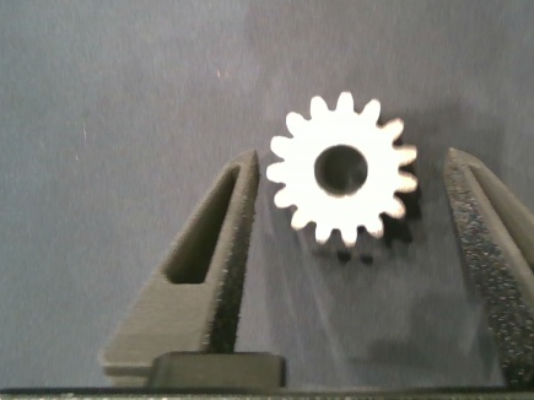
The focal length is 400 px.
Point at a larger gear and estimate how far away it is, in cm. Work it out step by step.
Pixel: (338, 147)
Endpoints: (267, 169), (399, 169)
Apparent span = 399 − 267 = 132 px
Actual span ≈ 3.6 cm
Distance from the camera = focal length × actual span ÷ apparent span = 400 × 3.6 ÷ 132 = 10.9 cm
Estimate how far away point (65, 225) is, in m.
0.151
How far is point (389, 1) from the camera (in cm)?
13.1
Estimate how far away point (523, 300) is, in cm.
7.4
